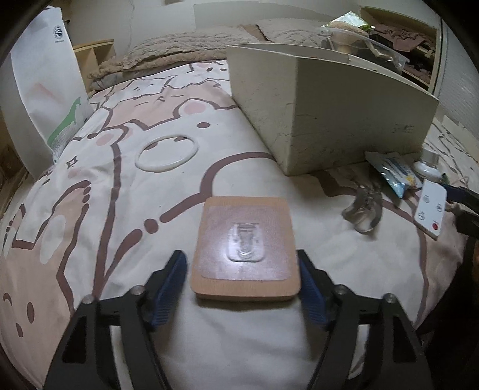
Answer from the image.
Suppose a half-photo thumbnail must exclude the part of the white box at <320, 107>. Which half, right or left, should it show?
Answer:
left
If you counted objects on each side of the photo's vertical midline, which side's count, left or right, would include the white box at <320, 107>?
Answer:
right
